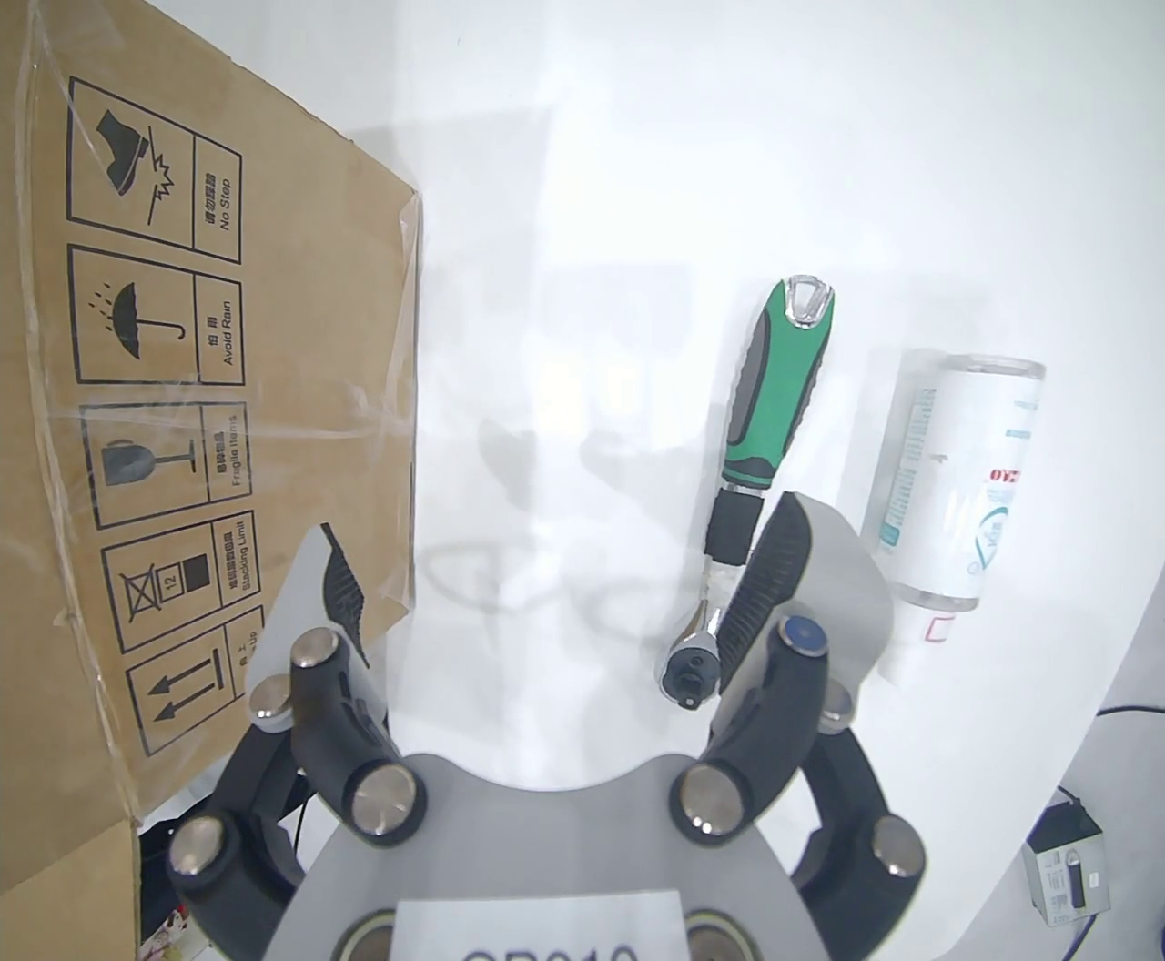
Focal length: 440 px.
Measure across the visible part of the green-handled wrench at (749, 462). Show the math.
True span ≈ 20.4 cm
Edges: (674, 700), (809, 276)
Span in the image = √((809 − 674)² + (700 − 276)²) = 445 px
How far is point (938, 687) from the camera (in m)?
0.20
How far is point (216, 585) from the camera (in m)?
0.14
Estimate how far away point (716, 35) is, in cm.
17.3
